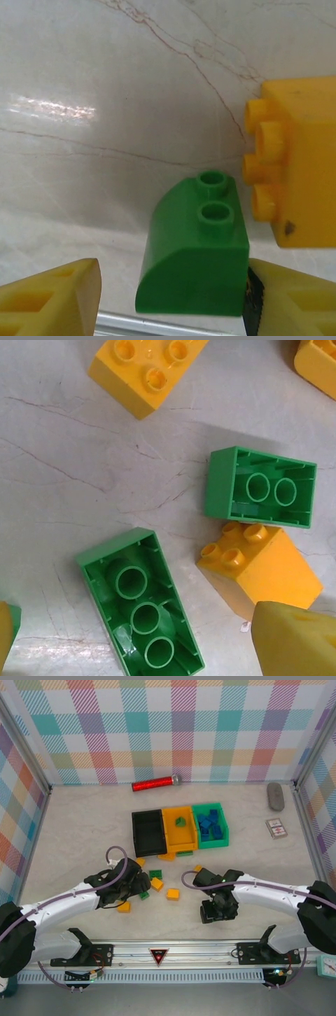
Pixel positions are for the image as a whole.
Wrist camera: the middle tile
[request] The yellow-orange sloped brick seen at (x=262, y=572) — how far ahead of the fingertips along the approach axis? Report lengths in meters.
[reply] Close to 0.032 m.
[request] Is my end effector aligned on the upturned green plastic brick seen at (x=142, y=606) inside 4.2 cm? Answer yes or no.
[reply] Yes
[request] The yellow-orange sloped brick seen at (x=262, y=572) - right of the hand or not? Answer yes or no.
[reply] Yes
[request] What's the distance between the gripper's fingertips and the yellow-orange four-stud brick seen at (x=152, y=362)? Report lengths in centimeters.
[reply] That's about 9.6 cm.
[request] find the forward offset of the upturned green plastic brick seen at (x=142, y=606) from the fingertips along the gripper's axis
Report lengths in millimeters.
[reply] It's 25 mm.
